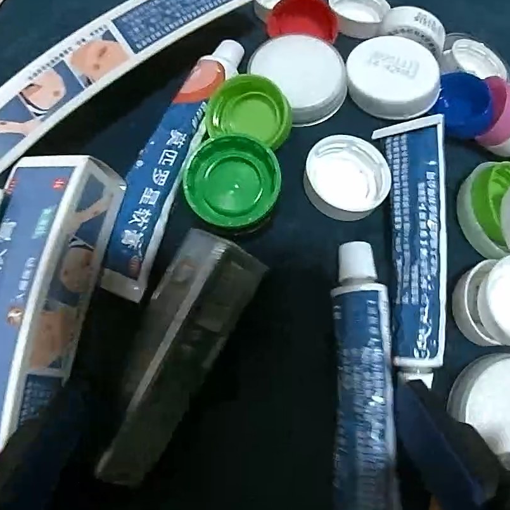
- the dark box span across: 0.024 metres.
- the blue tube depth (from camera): 0.109 metres.
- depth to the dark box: 0.105 metres.
